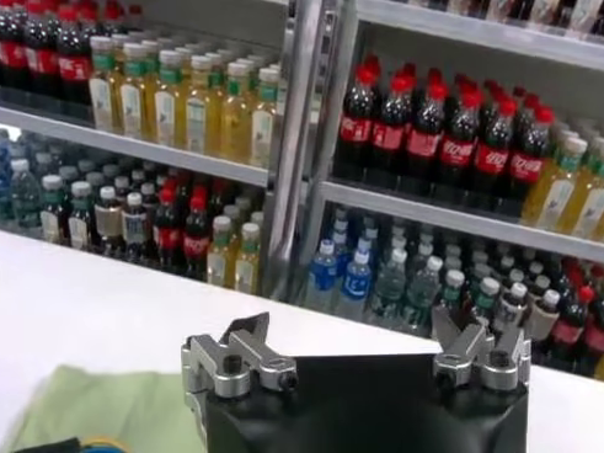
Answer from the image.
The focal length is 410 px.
Which is closer to where the photo was taken from, point (565,38) or point (575,404)?
A) point (565,38) B) point (575,404)
B
Which is more close to camera, point (458,254) or point (549,393)?
A) point (549,393) B) point (458,254)
A
quick q: point (99,389) farther from cam than point (361,330)?
A) Yes B) No
B
What is the distance between the camera and point (587,239)?
A) 50.6 centimeters B) 32.4 centimeters C) 78.8 centimeters
C
